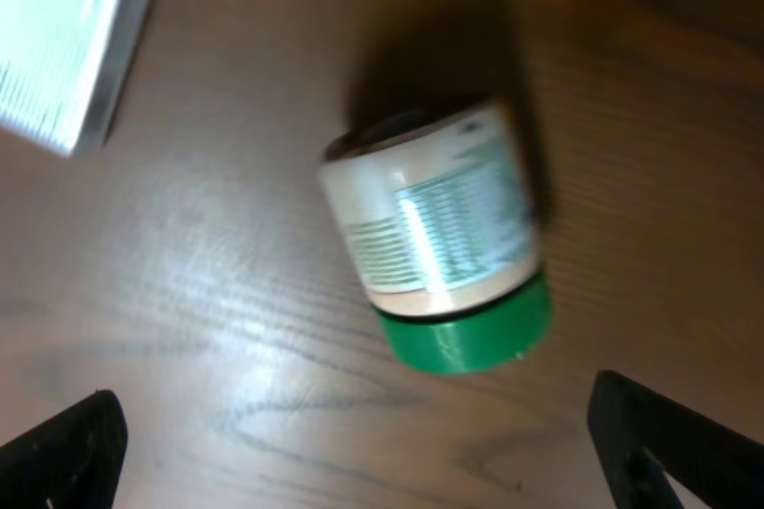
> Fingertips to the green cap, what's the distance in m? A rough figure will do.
0.08 m.
